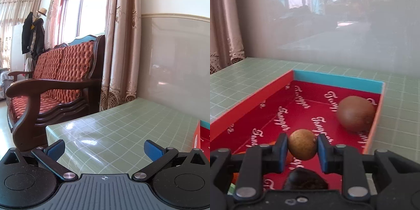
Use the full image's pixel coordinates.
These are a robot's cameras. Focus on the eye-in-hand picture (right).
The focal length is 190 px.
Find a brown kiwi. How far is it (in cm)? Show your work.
Pixel: (355, 114)
Edge pixels: (349, 131), (360, 97)
Span in the image = √((360 − 349)² + (131 − 97)²) = 36 px
True span ≈ 4.9 cm
Distance = focal length × true span / span in the image = 190 × 4.9 / 36 = 25.9 cm
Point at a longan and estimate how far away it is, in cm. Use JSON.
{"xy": [302, 147], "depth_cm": 11.8}
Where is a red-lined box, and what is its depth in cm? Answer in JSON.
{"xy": [246, 109], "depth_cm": 24.9}
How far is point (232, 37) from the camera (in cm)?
65.3
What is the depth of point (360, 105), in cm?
24.3
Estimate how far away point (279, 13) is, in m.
0.591
